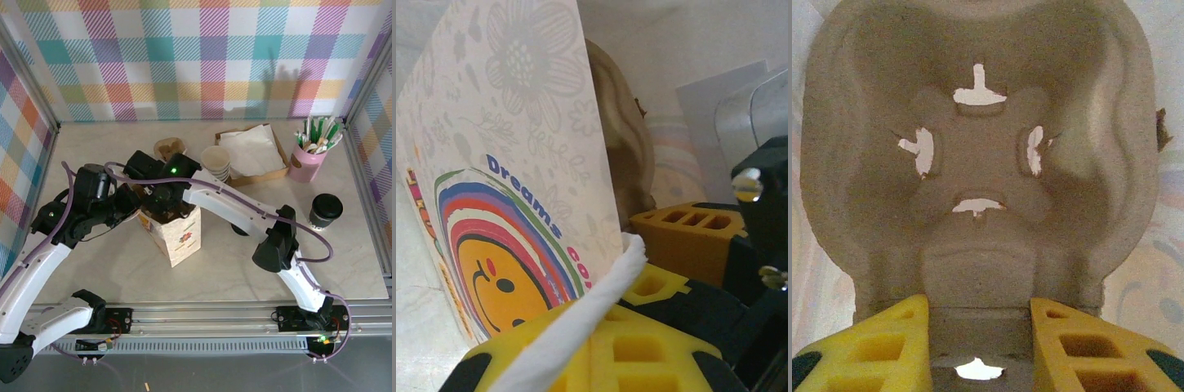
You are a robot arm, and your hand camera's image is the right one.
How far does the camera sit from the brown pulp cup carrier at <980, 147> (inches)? 5.2 in
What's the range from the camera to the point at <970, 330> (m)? 0.088 m
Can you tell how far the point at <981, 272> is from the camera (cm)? 8.9 cm
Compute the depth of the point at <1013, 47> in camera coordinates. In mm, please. 115 mm
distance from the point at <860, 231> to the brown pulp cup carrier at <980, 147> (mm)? 59 mm
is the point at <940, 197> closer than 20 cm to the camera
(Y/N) Y
